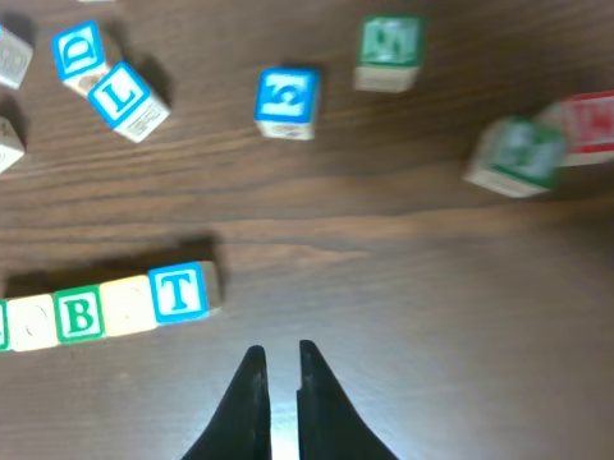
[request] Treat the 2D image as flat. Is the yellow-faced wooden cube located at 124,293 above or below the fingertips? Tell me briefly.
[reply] In the 2D image, the yellow-faced wooden cube located at 124,293 is above the fingertips.
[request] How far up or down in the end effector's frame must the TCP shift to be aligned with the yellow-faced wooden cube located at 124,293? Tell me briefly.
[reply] It's 2.3 inches down.
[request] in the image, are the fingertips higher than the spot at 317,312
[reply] No.
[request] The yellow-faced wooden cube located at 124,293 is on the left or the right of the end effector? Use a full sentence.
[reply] To reach the yellow-faced wooden cube located at 124,293, the hand has to go left.
